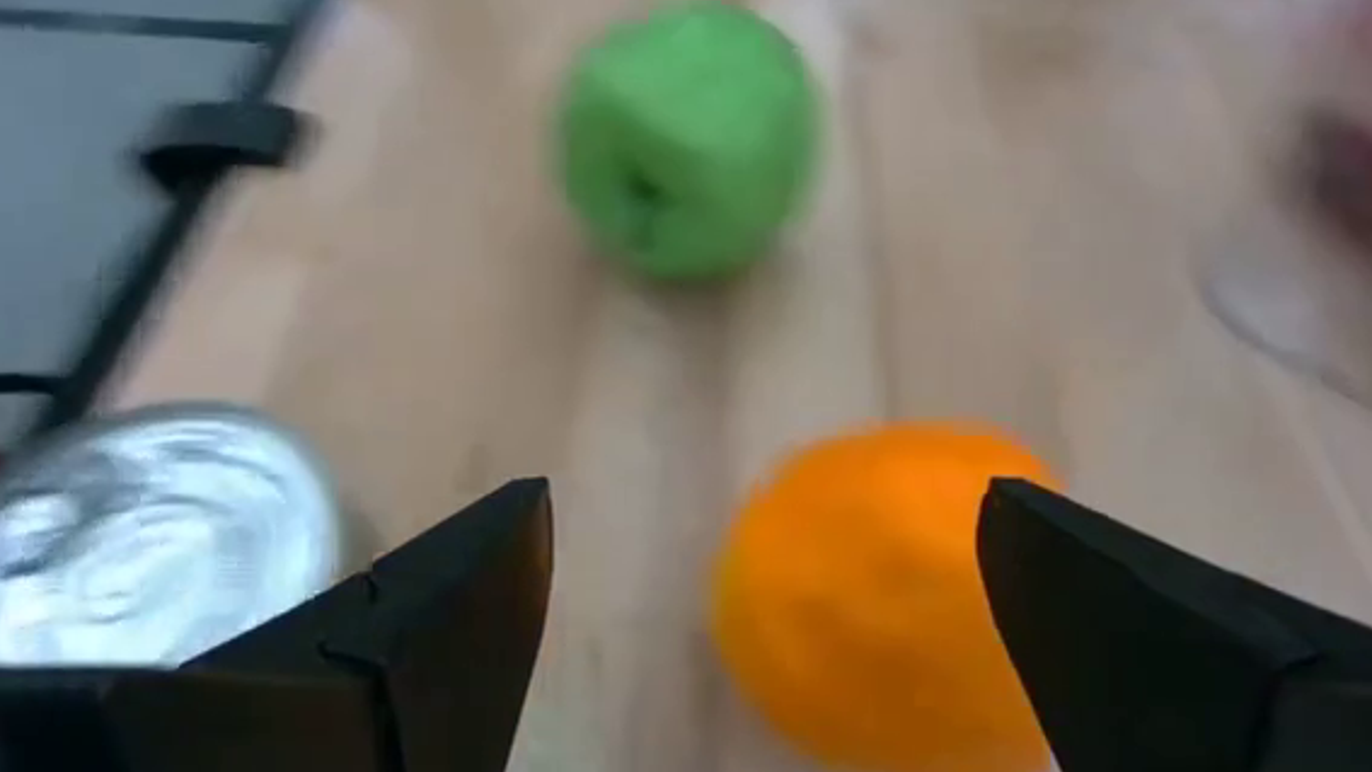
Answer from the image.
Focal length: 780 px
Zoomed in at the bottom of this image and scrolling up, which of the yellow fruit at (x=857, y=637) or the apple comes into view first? the yellow fruit
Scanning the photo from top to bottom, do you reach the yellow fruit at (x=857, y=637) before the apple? no
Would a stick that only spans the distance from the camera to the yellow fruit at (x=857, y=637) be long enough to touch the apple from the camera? no
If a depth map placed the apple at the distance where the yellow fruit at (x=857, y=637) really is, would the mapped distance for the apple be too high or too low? too low
